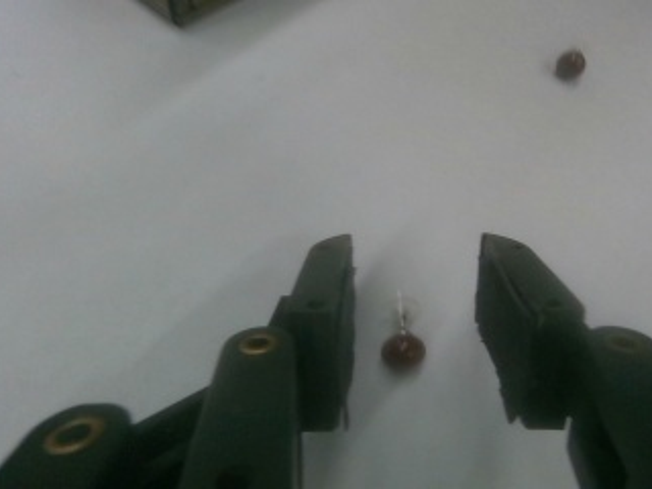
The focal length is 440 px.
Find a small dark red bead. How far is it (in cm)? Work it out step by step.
Position in the image: (404, 351)
Edge pixels: (382, 350), (424, 350)
Apparent size = 424 − 382 = 42 px
Real size ≈ 1.1 cm
Depth = focal length × real size / apparent size = 440 × 1.1 / 42 = 11.5 cm
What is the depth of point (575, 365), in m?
0.068
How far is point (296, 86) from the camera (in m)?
0.159
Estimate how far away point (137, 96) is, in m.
0.146
